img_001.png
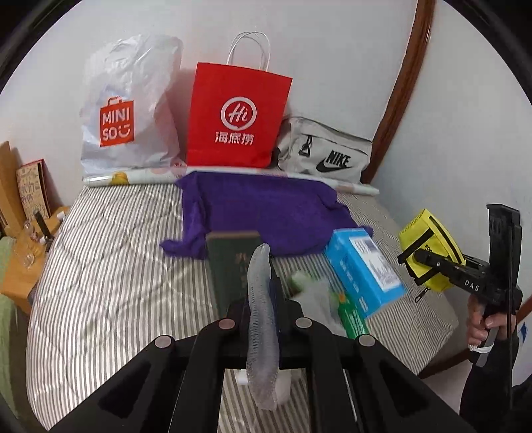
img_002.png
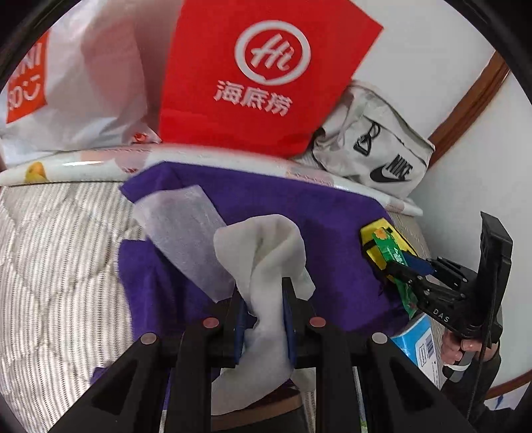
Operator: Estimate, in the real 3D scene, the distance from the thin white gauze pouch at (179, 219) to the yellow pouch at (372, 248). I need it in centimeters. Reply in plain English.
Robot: Straight-line distance, the thin white gauze pouch at (179, 219) to the yellow pouch at (372, 248): 25.4cm.
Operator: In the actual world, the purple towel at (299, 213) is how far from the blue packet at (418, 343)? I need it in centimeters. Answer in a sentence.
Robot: distance from the purple towel at (299, 213) to the blue packet at (418, 343) is roughly 23.2cm
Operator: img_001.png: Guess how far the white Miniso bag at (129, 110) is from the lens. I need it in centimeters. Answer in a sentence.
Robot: Looking through the camera, the white Miniso bag at (129, 110) is about 28.6cm away.
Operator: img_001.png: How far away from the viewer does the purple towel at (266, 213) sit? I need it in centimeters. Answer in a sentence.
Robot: Measured from the camera, the purple towel at (266, 213) is 42.1cm away.
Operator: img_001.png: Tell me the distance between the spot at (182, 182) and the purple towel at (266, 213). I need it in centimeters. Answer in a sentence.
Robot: The real-world distance between the spot at (182, 182) and the purple towel at (266, 213) is approximately 18.9cm.
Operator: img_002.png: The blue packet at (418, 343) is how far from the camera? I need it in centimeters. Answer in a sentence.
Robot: Relative to the camera, the blue packet at (418, 343) sits at a depth of 16.1cm.
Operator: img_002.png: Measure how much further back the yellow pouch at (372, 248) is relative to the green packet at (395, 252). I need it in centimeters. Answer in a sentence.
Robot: The camera's distance to the yellow pouch at (372, 248) is greater than its distance to the green packet at (395, 252) by 4.2cm.
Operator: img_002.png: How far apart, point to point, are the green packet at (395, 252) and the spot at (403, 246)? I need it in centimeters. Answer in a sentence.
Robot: The segment joining the green packet at (395, 252) and the spot at (403, 246) has a length of 5.1cm.
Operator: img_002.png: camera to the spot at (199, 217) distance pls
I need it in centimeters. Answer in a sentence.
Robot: Looking through the camera, the spot at (199, 217) is about 18.1cm away.
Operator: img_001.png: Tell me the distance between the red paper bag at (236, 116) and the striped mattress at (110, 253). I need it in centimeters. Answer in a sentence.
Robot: In the real scene, the red paper bag at (236, 116) and the striped mattress at (110, 253) are separated by 39.4cm, point to point.
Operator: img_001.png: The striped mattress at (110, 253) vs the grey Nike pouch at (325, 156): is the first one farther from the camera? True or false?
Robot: false
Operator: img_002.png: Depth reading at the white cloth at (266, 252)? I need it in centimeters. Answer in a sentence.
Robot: The camera is separated from the white cloth at (266, 252) by 10.7cm.
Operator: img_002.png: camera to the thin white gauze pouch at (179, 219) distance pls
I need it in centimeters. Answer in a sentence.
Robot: The picture puts the thin white gauze pouch at (179, 219) at a depth of 15.7cm.
